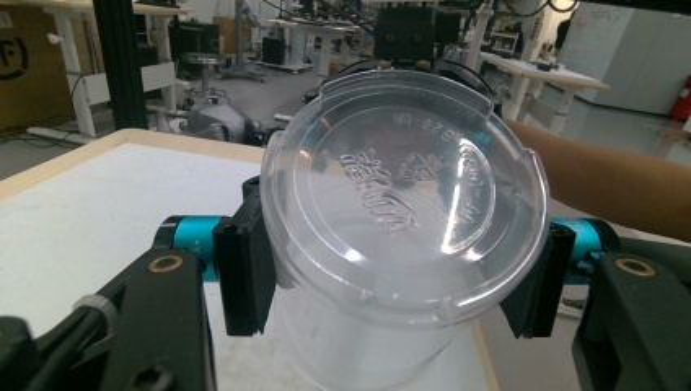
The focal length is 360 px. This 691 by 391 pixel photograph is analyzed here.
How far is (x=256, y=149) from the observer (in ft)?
2.151

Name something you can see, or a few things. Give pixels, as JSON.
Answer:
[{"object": "clear plastic cup", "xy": [383, 325]}, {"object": "clear lid", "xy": [404, 196]}]

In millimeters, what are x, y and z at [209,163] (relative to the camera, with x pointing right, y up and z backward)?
(-209, 49, -541)

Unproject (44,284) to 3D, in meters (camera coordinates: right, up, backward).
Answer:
(-0.252, -0.074, -0.293)

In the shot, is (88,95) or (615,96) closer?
(88,95)

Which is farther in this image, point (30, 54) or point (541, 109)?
point (541, 109)

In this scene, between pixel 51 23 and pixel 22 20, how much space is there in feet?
0.458

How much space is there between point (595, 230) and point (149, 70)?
2.689m

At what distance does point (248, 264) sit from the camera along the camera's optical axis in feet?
0.249

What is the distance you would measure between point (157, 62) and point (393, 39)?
8.661 feet

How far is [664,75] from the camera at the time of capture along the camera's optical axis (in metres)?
4.392

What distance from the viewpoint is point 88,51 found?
1.872m

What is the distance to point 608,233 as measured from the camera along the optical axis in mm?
85

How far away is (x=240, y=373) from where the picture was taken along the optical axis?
0.247 meters

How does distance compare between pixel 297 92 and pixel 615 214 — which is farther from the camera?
pixel 297 92

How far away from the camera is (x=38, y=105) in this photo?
2.053 metres

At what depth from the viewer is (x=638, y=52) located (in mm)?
4308

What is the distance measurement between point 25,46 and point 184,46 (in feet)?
5.858
